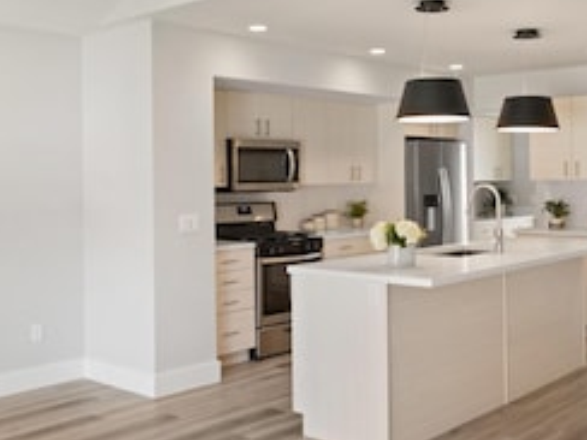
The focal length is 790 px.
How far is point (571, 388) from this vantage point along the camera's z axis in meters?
5.27

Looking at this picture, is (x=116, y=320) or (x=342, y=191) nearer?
(x=116, y=320)

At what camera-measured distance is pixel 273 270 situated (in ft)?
20.8

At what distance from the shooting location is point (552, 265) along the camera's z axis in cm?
537

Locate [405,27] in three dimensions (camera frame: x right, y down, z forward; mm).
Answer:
(797, -1364, 5463)

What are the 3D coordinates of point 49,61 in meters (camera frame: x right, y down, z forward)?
(-1.72, -1.13, 5.61)

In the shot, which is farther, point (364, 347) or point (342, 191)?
point (342, 191)

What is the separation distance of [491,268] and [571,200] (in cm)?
367

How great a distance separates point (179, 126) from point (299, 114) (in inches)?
74.9

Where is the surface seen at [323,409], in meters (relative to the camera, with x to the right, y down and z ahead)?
(0.17, 1.04, 4.37)

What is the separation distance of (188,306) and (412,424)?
6.41 ft

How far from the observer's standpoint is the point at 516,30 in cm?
553

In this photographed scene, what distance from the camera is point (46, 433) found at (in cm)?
463

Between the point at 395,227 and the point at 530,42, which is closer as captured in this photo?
the point at 395,227

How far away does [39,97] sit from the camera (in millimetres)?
5565

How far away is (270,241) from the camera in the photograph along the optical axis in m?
6.39

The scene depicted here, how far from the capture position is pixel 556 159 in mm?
7177

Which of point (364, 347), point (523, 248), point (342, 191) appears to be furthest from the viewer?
point (342, 191)

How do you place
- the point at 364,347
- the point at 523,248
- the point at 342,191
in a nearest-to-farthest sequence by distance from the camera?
the point at 364,347 < the point at 523,248 < the point at 342,191

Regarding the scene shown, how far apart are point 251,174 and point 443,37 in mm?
1937

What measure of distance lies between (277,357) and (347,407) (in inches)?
86.7

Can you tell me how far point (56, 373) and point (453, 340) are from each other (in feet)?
9.54

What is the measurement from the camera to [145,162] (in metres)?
5.31
